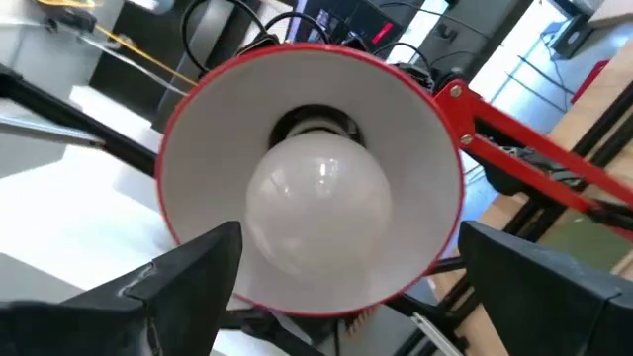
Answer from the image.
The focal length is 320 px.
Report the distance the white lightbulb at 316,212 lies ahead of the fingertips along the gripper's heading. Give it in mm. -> 17 millimetres ahead.
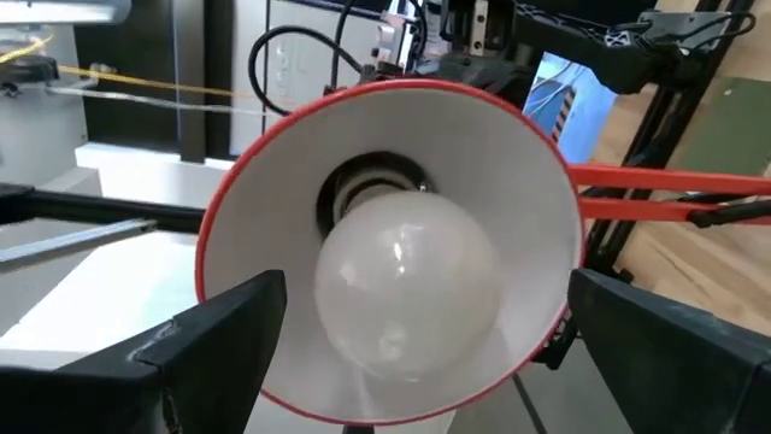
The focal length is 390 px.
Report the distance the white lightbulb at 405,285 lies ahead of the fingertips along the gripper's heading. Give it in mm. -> 10 millimetres ahead.
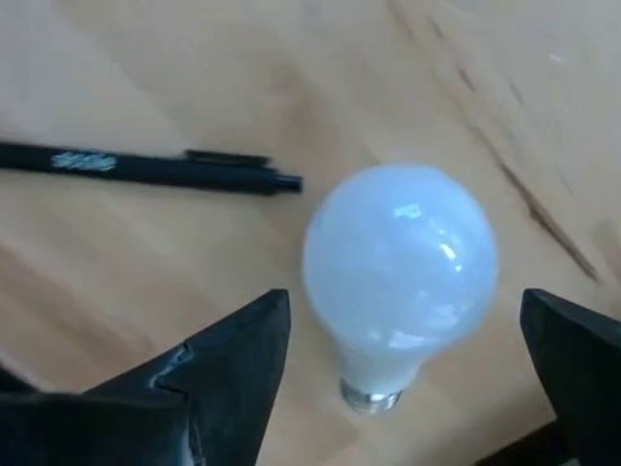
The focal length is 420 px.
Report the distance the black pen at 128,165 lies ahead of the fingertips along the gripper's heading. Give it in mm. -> 46 millimetres ahead.
